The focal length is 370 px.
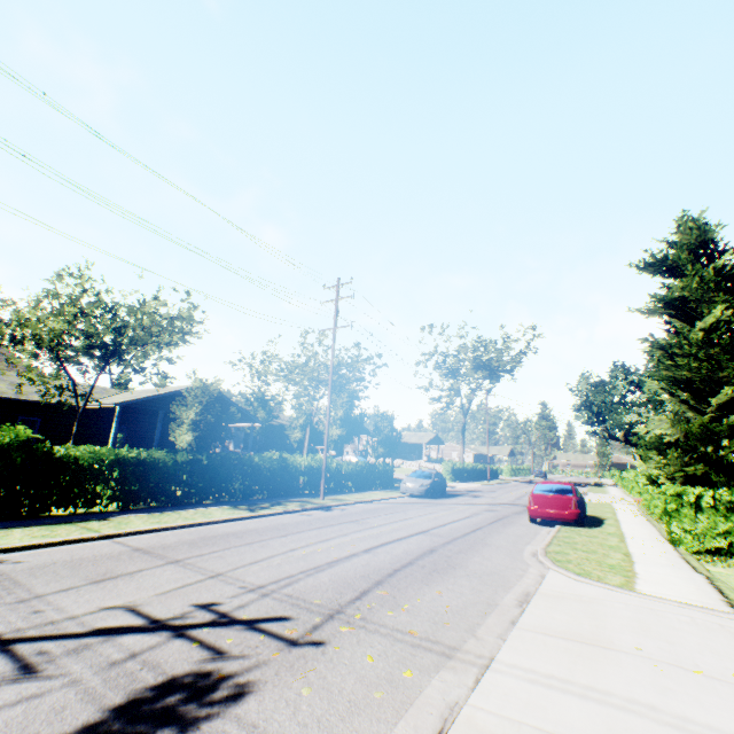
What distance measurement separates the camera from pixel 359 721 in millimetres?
3141

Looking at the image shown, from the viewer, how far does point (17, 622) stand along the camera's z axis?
459 centimetres

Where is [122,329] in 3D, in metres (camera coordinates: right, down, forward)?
(-10.56, -1.61, 15.83)

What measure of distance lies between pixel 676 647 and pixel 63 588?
872cm

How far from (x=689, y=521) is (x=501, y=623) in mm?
9063

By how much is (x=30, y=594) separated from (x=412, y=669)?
5671mm

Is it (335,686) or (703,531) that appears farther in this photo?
(703,531)

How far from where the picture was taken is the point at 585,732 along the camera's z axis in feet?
10.1

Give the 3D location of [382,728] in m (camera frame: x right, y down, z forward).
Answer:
(0.13, 3.03, 3.07)

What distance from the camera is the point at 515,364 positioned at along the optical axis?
49.4 m

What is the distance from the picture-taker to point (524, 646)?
4.56 metres

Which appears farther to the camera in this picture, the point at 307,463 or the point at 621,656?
the point at 307,463

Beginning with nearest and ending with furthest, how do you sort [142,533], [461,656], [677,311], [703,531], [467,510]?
[461,656] → [142,533] → [703,531] → [677,311] → [467,510]

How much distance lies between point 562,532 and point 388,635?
1010 cm

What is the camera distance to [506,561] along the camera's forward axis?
28.2ft

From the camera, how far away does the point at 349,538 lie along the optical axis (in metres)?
10.2

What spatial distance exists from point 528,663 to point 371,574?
3.54 m

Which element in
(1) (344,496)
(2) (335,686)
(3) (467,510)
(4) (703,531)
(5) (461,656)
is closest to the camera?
(2) (335,686)

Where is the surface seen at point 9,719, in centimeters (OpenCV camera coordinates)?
(-289, 285, 297)

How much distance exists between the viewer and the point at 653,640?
15.8 feet

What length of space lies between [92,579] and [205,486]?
9328mm

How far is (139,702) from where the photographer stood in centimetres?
325

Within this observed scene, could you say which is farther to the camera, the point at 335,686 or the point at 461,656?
the point at 461,656
